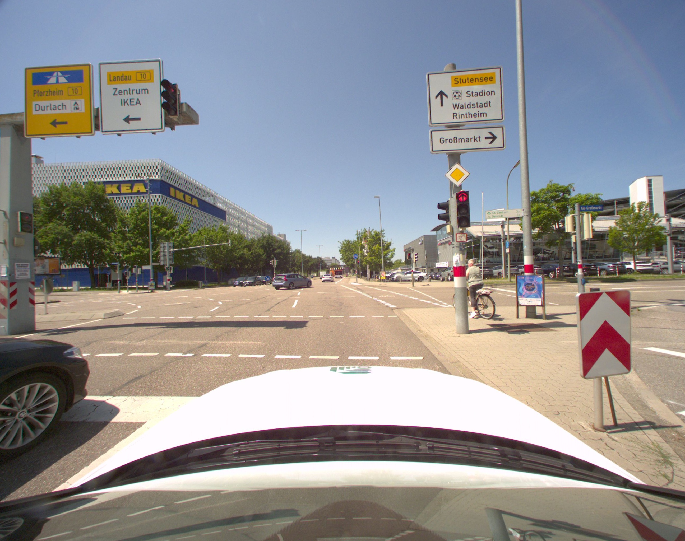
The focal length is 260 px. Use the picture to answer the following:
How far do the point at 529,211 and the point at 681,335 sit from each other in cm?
1806

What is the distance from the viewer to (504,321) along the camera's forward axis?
23.1ft

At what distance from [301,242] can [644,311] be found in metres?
47.7

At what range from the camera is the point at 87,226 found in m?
44.4

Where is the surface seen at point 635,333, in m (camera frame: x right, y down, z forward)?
(6.25, 1.38, 5.56)

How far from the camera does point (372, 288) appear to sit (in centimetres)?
2187

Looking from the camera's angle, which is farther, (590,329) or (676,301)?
(676,301)

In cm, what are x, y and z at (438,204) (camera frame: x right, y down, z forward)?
(227, -157, 636)

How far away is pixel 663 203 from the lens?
7396cm

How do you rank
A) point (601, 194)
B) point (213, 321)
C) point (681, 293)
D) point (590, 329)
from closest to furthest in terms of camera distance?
point (590, 329), point (213, 321), point (681, 293), point (601, 194)

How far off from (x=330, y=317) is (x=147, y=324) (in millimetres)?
5621

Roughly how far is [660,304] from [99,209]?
6735 cm

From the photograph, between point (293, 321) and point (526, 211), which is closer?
point (293, 321)

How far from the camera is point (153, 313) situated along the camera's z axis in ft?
34.0

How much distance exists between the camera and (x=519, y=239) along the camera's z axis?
134ft

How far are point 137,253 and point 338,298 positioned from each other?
4306 cm

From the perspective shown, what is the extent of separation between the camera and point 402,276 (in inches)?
1274

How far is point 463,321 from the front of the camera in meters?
7.23

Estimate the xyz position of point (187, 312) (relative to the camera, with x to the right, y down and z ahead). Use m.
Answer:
(-6.38, 1.71, 10.25)

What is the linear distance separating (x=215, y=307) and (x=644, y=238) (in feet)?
116

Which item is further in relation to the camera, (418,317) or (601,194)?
(601,194)

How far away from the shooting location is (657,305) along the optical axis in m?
8.82

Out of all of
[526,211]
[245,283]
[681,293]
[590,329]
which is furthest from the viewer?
[245,283]
